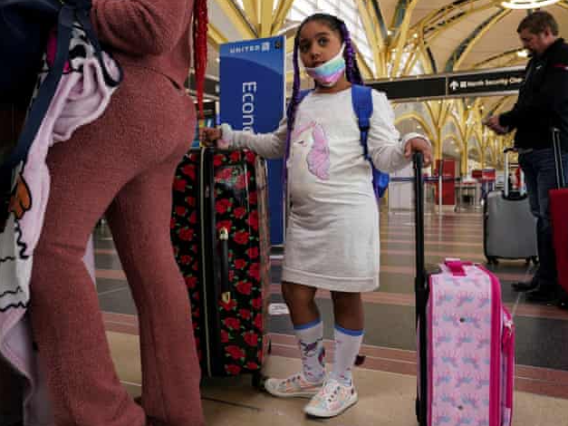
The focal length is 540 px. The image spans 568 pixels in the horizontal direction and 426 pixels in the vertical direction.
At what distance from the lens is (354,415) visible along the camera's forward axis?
165 cm

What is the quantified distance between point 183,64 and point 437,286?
86 centimetres

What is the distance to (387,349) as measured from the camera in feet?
7.76

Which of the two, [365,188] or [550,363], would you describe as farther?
[550,363]

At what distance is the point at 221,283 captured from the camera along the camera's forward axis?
1721mm

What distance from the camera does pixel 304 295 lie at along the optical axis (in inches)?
69.6

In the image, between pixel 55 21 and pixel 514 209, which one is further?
pixel 514 209

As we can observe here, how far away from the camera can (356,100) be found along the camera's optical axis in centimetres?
176

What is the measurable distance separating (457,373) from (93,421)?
0.86 meters

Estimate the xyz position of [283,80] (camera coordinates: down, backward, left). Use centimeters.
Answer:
(-119, -480, 1)

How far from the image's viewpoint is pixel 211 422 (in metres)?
1.58

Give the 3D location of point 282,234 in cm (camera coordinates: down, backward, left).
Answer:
(19, -469, 2)

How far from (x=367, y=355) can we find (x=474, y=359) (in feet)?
3.20

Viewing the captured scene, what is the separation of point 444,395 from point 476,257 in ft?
14.5

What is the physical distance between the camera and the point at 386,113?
176 centimetres

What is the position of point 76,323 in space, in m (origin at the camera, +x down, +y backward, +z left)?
(0.23, -1.12, 0.44)

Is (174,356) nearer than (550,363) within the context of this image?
Yes

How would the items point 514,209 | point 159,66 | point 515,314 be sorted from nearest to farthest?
point 159,66
point 515,314
point 514,209

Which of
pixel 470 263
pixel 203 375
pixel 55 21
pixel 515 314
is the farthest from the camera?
pixel 515 314

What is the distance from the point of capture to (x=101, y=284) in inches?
156

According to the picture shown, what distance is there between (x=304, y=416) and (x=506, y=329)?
26.1 inches

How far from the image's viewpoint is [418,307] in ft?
4.50

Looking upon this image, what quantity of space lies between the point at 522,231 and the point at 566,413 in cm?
349
